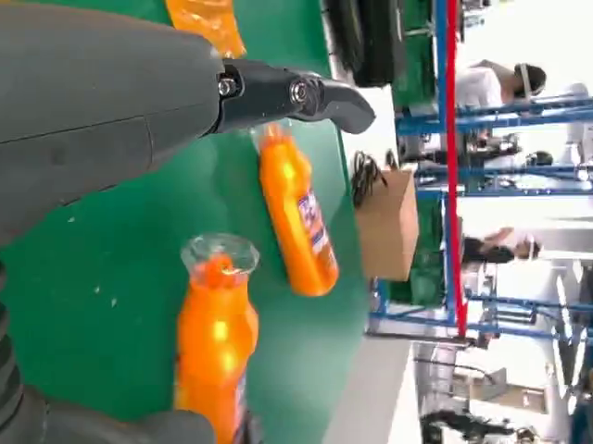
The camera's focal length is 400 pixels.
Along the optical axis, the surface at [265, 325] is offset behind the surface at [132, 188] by 0.198 meters.
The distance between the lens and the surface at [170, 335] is 0.379 meters.
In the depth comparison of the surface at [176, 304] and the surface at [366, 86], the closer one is the surface at [176, 304].
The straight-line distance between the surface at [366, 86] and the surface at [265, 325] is 0.660 meters.
